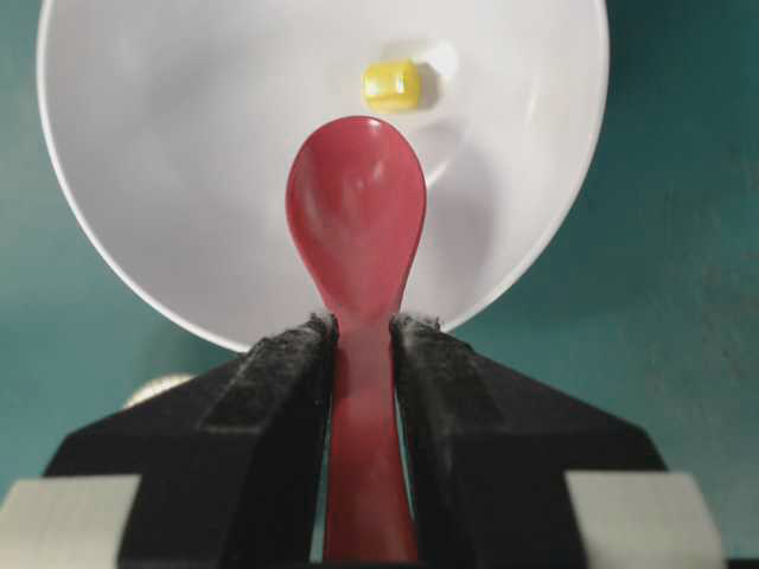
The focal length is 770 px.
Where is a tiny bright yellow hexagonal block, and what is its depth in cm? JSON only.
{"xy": [391, 82], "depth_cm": 23.0}
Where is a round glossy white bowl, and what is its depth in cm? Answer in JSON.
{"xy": [180, 106], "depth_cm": 23.7}
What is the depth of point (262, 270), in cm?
23.7
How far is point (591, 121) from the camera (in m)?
0.183
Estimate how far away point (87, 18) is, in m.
0.213
